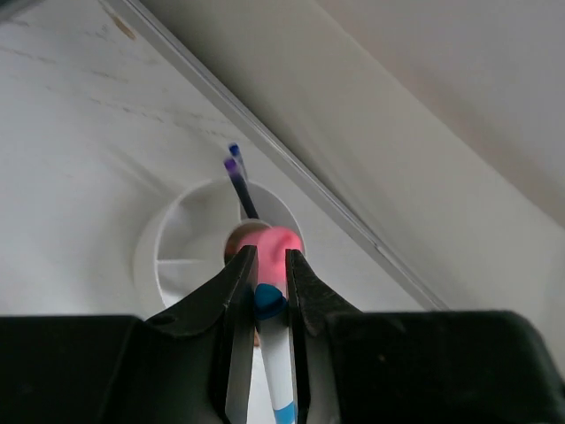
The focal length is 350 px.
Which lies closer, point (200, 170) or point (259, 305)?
point (259, 305)

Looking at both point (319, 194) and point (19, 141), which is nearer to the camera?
point (19, 141)

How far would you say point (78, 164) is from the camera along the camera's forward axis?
324mm

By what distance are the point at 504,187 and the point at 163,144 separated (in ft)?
1.253

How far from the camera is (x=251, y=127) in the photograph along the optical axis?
1.533 ft

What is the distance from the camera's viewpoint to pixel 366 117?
15.97 inches

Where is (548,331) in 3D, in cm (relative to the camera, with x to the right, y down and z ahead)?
(44.5, 20.0, 56.7)

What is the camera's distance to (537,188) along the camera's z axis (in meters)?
0.375

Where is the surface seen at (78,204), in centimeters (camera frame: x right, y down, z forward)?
(-18.7, -0.6, 31.7)

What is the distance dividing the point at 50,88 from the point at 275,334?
1.094 feet

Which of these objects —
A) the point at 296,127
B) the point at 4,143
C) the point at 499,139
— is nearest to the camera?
the point at 4,143

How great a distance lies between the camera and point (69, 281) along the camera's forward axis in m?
0.300

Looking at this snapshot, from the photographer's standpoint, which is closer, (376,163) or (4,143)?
(4,143)

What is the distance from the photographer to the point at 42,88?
1.049 feet

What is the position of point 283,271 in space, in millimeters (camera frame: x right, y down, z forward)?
(1, 42, 245)

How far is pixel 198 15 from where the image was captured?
1.406 ft

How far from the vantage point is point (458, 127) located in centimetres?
36.5

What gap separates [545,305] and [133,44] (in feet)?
2.177

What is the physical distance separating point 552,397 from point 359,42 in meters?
0.374

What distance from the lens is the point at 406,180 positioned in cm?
44.9

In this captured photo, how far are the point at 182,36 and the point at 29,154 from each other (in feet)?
0.862

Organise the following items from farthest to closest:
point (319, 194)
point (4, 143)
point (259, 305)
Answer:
1. point (319, 194)
2. point (4, 143)
3. point (259, 305)

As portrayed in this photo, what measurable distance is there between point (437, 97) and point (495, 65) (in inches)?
2.28
